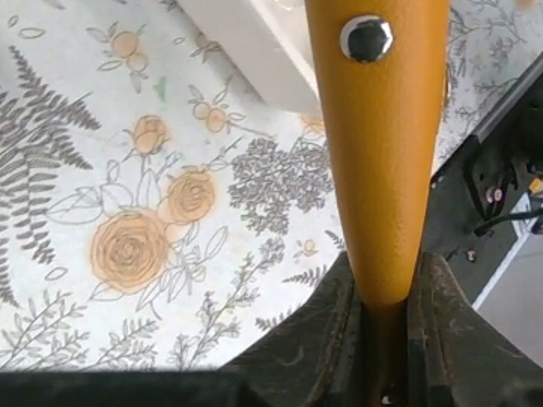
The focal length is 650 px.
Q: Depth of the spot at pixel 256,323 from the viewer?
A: about 15.3 in
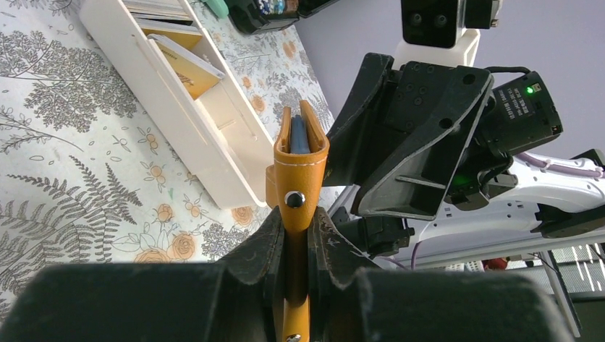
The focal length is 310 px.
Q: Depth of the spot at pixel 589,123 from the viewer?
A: about 25.6 in
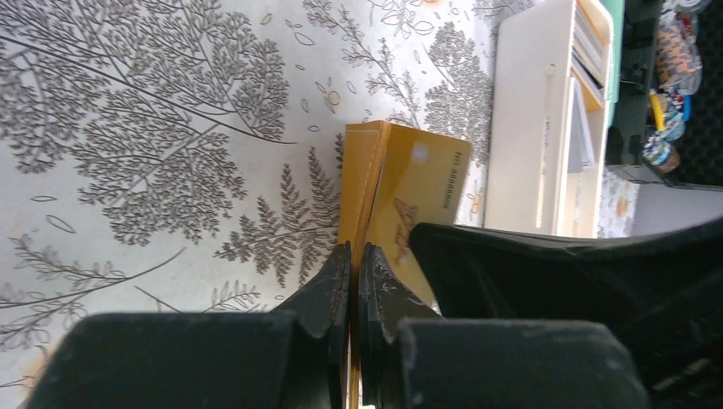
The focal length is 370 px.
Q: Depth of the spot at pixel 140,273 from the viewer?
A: about 5.6 in
